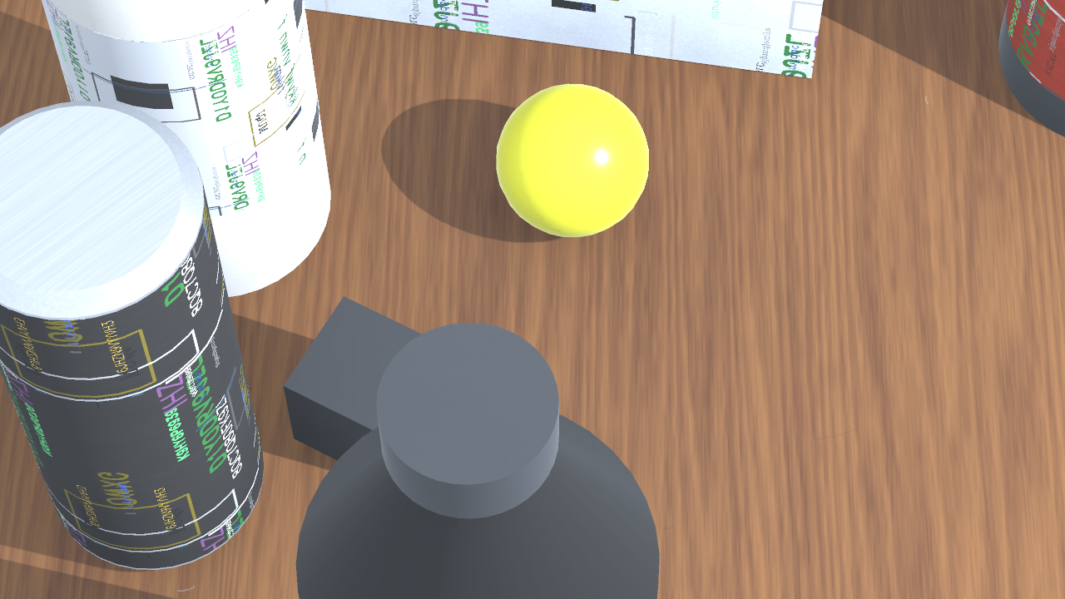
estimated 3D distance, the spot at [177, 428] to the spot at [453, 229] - 13.2 cm
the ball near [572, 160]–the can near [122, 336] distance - 15.7 cm
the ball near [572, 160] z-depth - 64.8 cm
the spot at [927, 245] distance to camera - 67.8 cm
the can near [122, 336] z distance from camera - 53.0 cm
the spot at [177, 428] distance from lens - 57.2 cm
